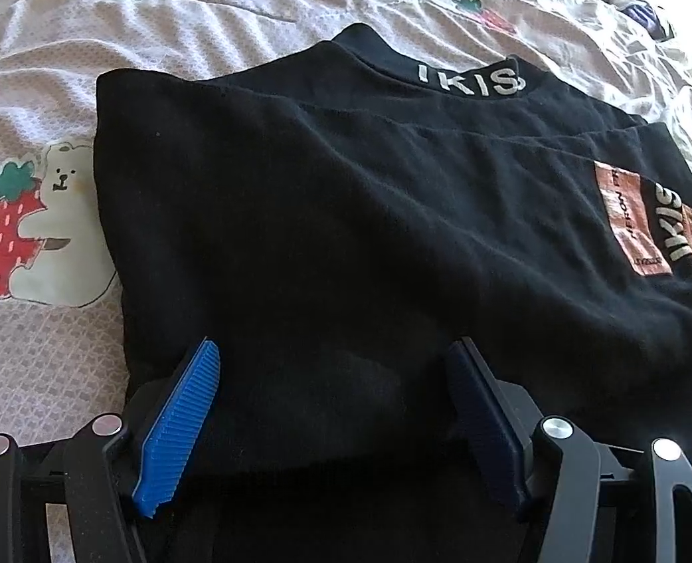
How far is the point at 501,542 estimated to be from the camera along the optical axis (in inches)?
4.02

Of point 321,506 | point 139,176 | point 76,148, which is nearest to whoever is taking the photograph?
point 321,506

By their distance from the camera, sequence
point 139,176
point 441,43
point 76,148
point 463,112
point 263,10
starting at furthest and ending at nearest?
point 441,43 > point 263,10 > point 463,112 > point 76,148 > point 139,176

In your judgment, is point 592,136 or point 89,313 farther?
point 592,136

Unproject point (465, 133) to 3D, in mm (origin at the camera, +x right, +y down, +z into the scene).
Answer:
(57, -69, 179)

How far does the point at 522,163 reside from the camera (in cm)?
17.9

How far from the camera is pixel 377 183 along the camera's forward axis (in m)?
0.135

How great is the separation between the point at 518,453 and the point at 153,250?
0.113m

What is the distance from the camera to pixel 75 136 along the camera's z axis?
0.154 m

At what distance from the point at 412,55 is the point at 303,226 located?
0.189m

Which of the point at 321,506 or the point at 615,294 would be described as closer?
the point at 321,506

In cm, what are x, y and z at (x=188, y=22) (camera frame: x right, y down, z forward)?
(-9.8, -16.0, 20.5)

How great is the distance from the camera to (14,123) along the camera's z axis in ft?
0.485

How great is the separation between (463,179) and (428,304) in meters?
0.068

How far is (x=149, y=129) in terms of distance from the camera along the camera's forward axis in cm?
12.9

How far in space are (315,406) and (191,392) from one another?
32 millimetres

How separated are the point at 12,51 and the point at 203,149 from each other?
22.3 cm

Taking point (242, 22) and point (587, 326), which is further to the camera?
point (242, 22)

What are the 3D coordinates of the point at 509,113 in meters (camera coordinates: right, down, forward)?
(0.099, -0.098, 0.217)

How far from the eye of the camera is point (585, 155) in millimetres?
209

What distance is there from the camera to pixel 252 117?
0.453 feet

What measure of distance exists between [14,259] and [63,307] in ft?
0.116

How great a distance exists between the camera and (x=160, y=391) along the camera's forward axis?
0.085 meters
